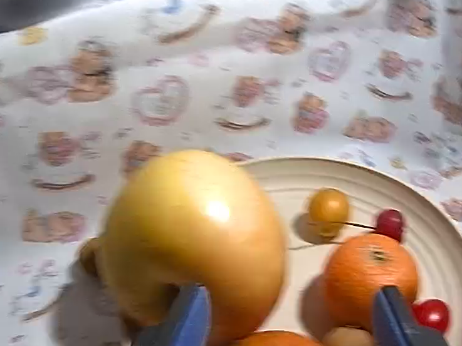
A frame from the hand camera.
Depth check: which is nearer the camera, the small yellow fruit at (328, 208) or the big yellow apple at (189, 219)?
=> the big yellow apple
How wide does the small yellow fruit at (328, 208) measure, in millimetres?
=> 28 millimetres
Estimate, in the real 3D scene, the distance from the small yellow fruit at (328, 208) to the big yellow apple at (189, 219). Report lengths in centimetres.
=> 11.0 centimetres
